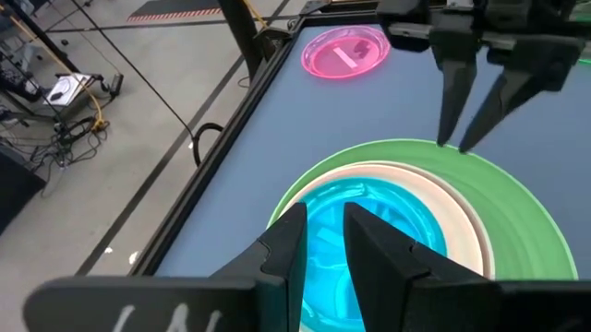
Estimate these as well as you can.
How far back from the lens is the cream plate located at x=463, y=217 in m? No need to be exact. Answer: 0.26
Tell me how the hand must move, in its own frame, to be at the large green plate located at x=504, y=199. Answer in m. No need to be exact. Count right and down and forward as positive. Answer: (0.18, 0.06, 0.15)
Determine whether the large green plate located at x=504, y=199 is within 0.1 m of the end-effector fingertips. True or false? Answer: false
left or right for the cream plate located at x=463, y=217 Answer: right
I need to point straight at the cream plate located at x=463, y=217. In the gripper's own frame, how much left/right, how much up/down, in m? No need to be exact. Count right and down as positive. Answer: (0.14, 0.07)
